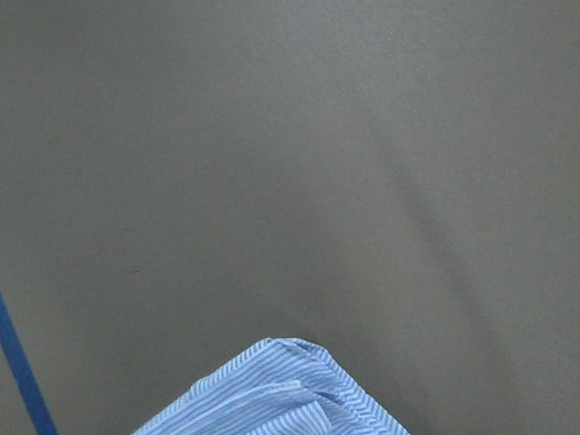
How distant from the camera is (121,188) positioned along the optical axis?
0.269 m

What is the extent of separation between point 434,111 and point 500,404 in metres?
0.138

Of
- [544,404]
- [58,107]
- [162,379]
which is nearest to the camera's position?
[544,404]

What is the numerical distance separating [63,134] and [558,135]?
0.809ft

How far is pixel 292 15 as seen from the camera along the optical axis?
0.872 feet

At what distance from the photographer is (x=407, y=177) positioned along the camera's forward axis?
0.819 ft

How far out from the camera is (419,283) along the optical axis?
0.244m

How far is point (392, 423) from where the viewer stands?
0.235 metres

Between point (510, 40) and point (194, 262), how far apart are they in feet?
0.614

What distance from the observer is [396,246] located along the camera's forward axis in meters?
0.247

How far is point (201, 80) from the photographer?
27.0cm

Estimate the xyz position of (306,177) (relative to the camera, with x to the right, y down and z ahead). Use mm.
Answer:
(8, -19, 256)

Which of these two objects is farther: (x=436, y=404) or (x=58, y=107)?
(x=58, y=107)

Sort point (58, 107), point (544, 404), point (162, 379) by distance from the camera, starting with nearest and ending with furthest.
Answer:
point (544, 404)
point (162, 379)
point (58, 107)

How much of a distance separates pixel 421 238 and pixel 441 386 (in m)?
0.067

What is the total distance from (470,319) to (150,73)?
0.200m

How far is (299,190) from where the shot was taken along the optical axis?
25.6cm

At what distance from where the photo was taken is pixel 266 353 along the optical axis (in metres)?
0.245

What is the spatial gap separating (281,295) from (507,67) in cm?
15.4

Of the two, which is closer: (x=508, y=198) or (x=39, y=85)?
(x=508, y=198)

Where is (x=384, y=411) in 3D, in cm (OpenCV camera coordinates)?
(4.2, 8.6, 23.6)

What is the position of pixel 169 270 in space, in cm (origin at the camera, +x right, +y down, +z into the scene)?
(-5.9, 2.6, 26.1)
